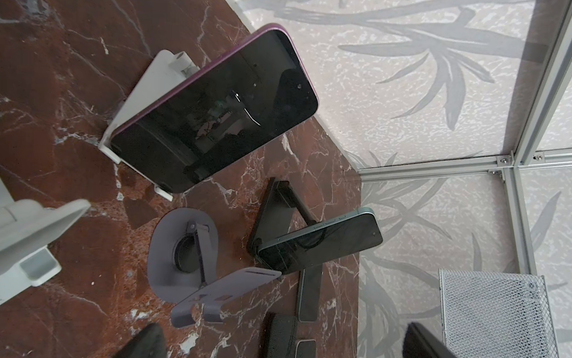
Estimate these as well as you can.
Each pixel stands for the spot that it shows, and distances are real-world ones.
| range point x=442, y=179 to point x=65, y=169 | 82.8 cm. |
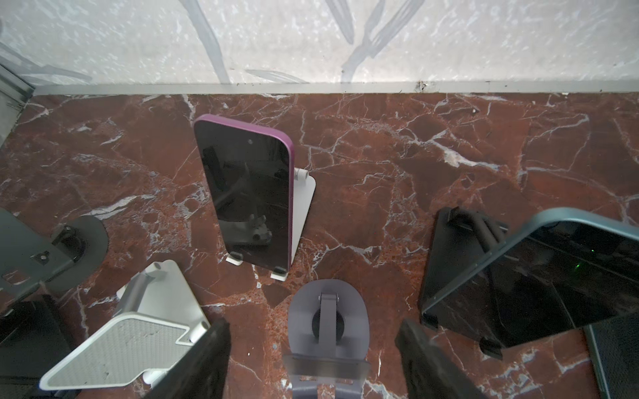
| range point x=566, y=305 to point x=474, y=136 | 22.0 cm. |
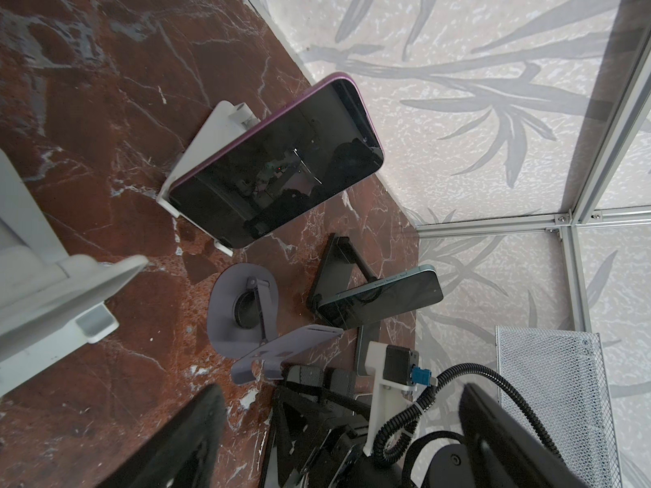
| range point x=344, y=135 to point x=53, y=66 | 17.3 cm. |
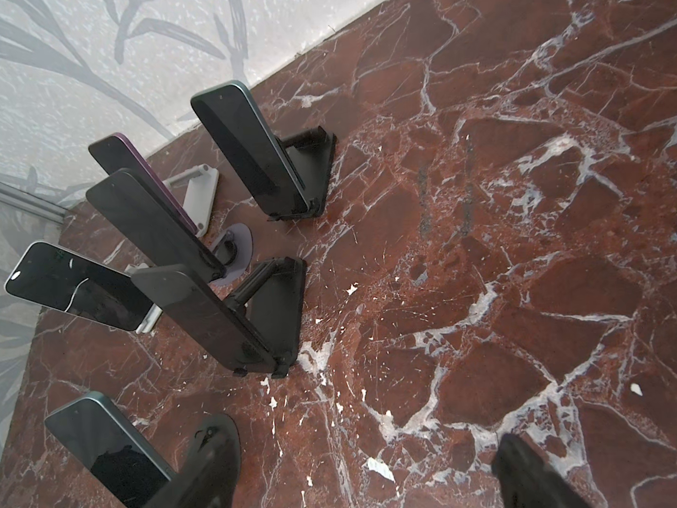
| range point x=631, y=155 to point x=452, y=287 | 17.9 cm. |
